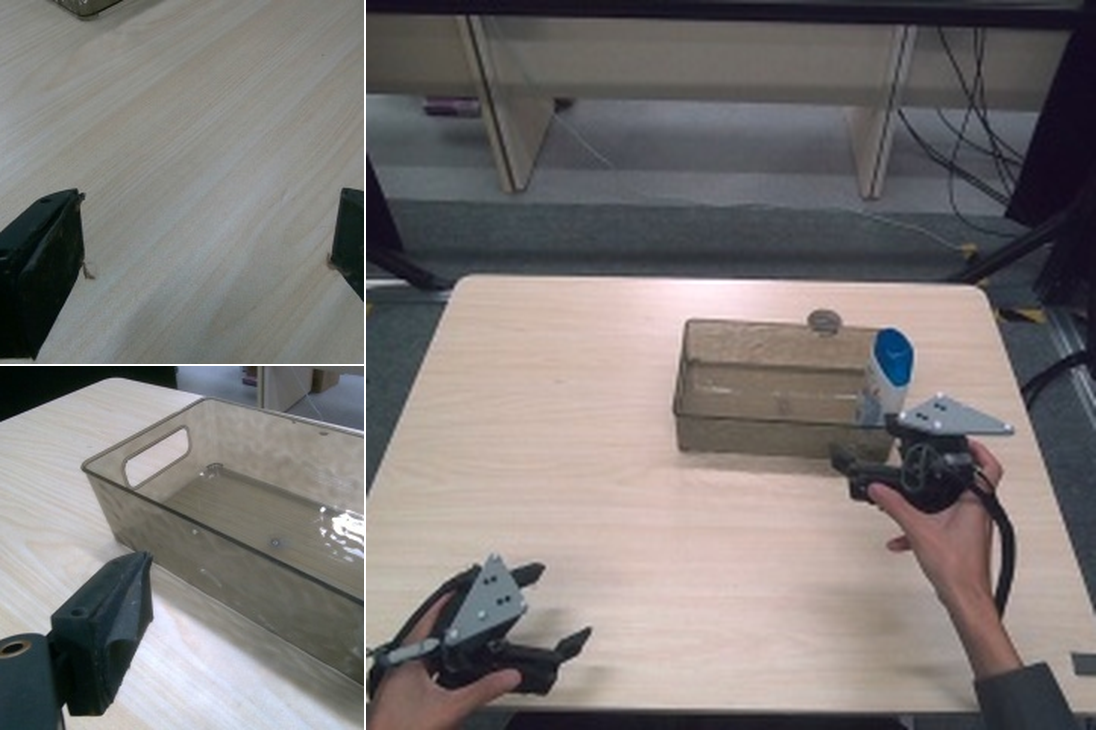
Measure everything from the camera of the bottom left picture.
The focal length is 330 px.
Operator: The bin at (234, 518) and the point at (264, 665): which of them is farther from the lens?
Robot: The bin at (234, 518).
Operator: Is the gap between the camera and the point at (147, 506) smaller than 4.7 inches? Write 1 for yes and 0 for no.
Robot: 0
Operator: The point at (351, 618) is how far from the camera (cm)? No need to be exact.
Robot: 15 centimeters.
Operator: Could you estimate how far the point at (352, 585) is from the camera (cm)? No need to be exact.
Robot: 24 centimeters.
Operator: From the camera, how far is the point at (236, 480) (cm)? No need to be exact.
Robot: 35 centimeters.
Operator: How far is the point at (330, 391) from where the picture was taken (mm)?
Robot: 1950 millimeters.
